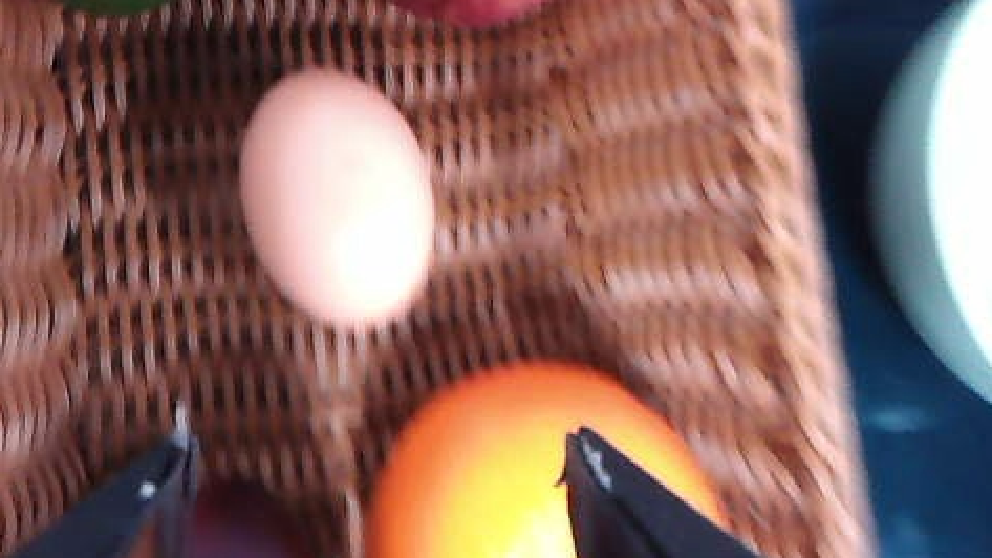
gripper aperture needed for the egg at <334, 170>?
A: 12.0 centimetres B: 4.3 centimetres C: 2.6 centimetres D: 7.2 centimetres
B
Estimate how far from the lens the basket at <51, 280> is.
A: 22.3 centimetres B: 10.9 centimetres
A
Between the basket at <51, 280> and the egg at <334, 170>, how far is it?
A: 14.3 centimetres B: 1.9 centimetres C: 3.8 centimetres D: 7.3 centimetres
D
